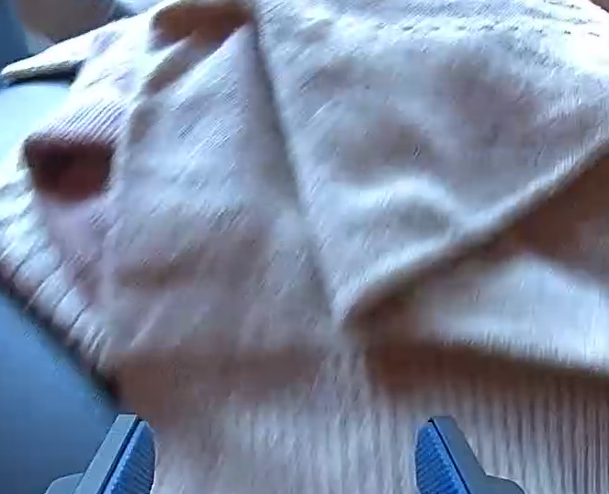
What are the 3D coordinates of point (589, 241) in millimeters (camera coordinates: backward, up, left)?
(-203, 3, -112)

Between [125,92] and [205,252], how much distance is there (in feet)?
0.342

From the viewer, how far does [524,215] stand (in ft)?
0.663

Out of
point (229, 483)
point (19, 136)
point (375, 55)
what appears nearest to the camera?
point (229, 483)

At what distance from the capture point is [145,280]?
210 mm

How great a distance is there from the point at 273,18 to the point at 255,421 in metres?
0.163

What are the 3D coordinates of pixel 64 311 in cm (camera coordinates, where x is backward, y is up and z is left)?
(-23.2, -2.8, 10.5)

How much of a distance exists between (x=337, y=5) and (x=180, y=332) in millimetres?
155

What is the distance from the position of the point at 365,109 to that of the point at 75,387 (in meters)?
0.164

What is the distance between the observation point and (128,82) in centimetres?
25.8

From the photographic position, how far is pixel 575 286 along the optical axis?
0.195 m

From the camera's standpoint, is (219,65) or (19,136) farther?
(19,136)

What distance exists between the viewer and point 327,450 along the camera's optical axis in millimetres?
176

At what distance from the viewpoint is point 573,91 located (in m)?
0.214

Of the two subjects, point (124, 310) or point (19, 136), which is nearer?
point (124, 310)

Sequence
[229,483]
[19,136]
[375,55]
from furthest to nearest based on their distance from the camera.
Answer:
[19,136] > [375,55] > [229,483]

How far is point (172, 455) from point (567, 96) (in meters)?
0.211

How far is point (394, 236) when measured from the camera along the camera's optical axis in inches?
7.43

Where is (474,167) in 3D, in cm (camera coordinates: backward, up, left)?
(-20.5, 3.0, -6.4)

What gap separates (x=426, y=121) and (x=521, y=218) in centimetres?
5.1

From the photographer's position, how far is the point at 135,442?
4.26 inches

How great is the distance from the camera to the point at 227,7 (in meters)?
0.248

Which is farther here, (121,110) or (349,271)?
(121,110)
